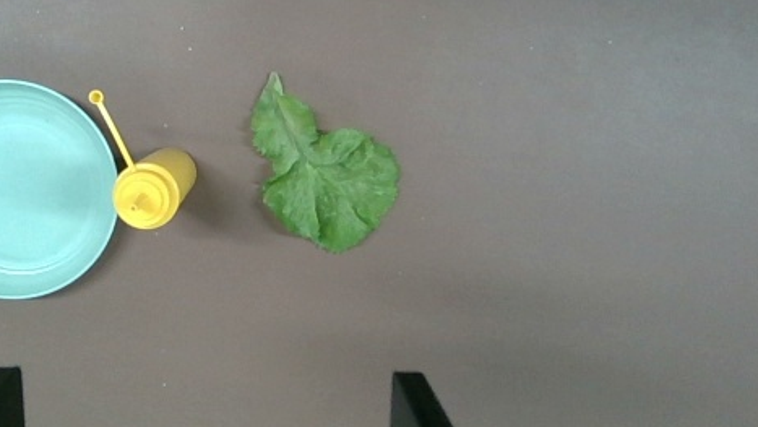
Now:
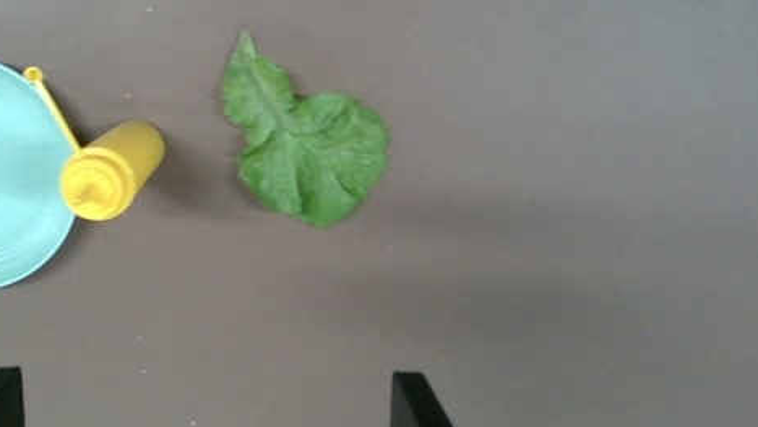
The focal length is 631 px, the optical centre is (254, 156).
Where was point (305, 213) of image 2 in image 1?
[323, 238]
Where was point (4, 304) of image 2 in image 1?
[38, 314]
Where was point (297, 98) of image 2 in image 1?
[319, 132]
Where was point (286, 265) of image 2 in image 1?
[302, 287]
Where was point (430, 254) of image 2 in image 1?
[436, 281]
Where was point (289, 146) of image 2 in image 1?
[310, 176]
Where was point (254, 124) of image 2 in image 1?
[279, 154]
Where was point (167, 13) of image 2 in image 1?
[205, 53]
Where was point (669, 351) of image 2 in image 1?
[657, 382]
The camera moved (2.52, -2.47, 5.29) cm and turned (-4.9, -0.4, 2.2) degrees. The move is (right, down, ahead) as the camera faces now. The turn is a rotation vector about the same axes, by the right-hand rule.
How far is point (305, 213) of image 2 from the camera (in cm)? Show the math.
In image 1: (323, 238)
Lens distortion: small
Corrected for the turn = (323, 238) rotated by (4.9, 0.4, -2.2) degrees = (329, 181)
Disparity in y = 181 − 213 = -32 px
Pixels from centre = 181 − 156 = 25 px
Depth = (focal length × move down − pixels from centre × move ahead) / disparity = (631 × (-2.47) − 25 × 5.29) / (-32) = (-1558.57 − 132.25) / (-32) = -1690.82 / (-32) = 52.8 cm
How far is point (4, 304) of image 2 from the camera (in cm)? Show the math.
In image 1: (38, 314)
Lens distortion: small
Corrected for the turn = (38, 314) rotated by (4.9, 0.4, -2.2) degrees = (52, 265)
Disparity in x = 52 − 4 = 48 px
Pixels from centre = 52 − 254 = -202 px
Depth = (focal length × move right − pixels from centre × move ahead) / disparity = (631 × 2.52 − (-202) × 5.29) / 48 = (1590.12 − (-1068.58)) / 48 = 2658.7 / 48 = 55.4 cm
